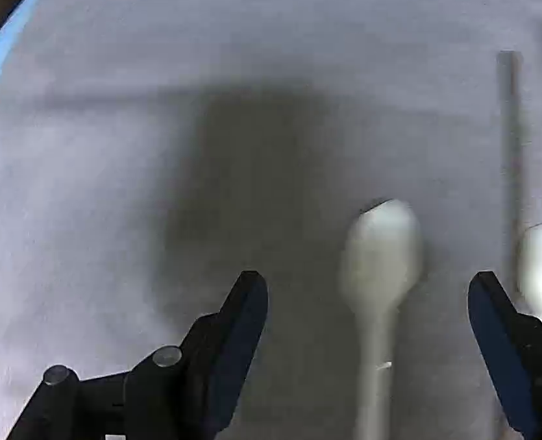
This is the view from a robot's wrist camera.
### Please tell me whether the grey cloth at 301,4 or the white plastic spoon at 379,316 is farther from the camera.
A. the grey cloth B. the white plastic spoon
A

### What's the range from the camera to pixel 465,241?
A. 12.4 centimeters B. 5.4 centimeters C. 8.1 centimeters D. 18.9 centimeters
D

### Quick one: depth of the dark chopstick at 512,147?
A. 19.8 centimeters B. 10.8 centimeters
A

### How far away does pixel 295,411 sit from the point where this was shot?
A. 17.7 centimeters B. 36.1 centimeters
A

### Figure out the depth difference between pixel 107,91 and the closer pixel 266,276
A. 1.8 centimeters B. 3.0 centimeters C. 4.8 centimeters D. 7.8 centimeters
B

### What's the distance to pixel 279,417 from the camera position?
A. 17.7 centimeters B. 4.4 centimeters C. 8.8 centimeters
A

